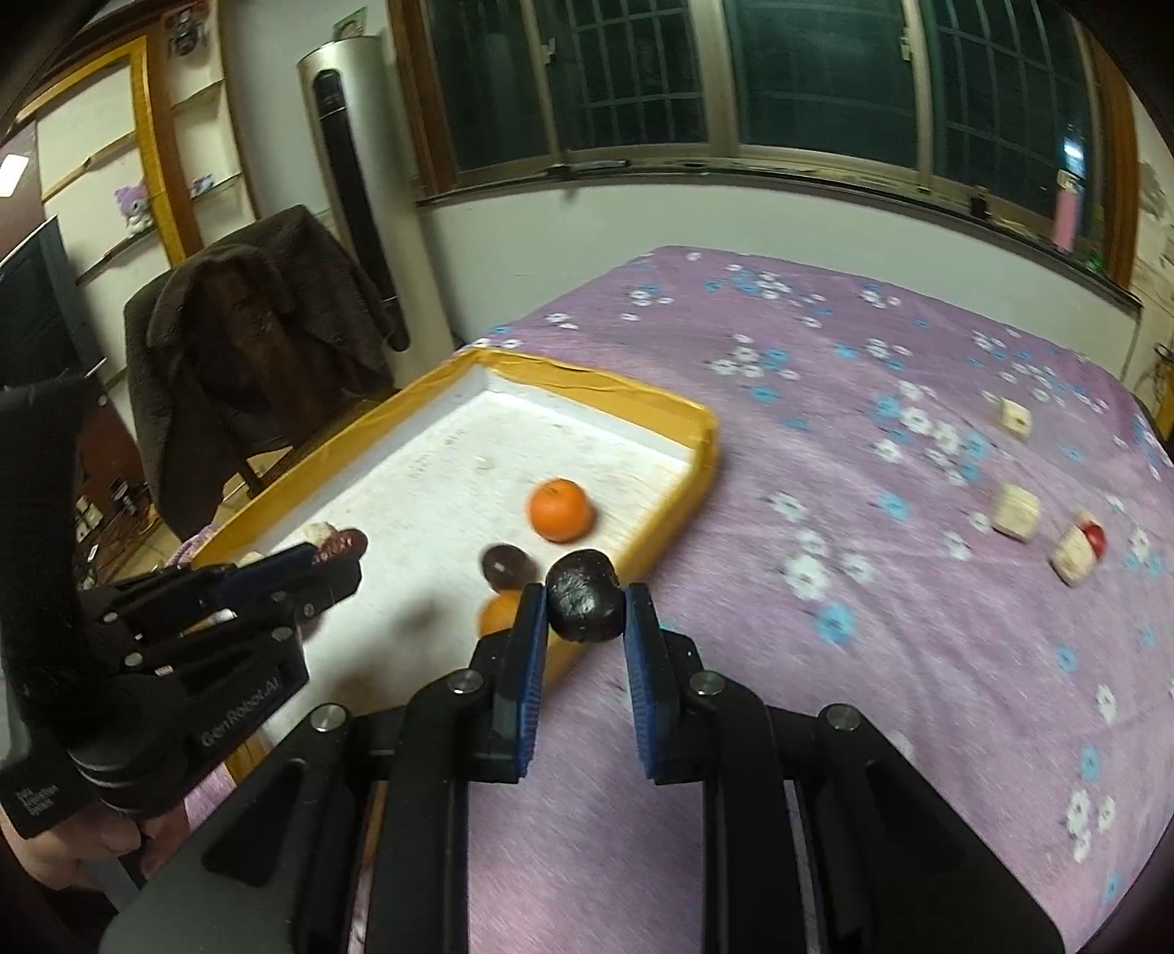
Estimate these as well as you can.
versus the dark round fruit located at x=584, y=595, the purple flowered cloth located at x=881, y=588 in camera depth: farther
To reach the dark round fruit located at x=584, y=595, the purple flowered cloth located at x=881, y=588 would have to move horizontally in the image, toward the left.
